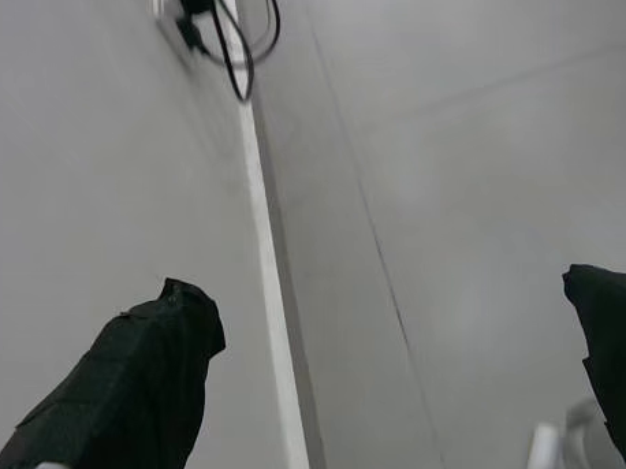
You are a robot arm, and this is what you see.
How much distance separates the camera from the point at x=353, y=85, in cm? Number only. 109
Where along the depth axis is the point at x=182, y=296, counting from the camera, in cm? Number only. 10
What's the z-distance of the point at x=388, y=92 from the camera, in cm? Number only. 105
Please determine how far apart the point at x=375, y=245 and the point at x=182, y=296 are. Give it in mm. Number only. 804
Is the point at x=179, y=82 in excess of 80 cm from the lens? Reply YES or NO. NO
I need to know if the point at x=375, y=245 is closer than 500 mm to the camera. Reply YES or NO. NO
